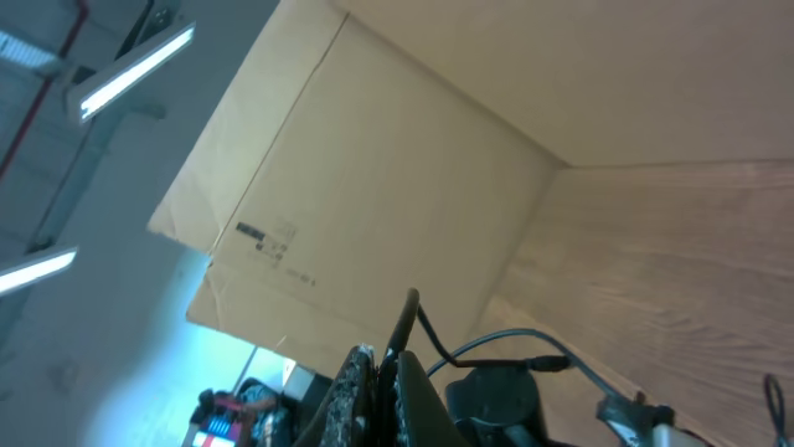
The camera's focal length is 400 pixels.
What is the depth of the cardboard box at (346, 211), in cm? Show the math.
Actual size ~ 80.1 cm
Edges: (205, 128), (489, 296)
Apparent size = sqrt((489 - 205)**2 + (296 - 128)**2) = 330 px
Distance = focal length * actual size / apparent size = 400 * 80.1 / 330 = 97.1 cm
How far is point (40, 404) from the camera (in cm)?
325.3
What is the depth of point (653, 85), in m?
0.554
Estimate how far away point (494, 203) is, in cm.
104.6
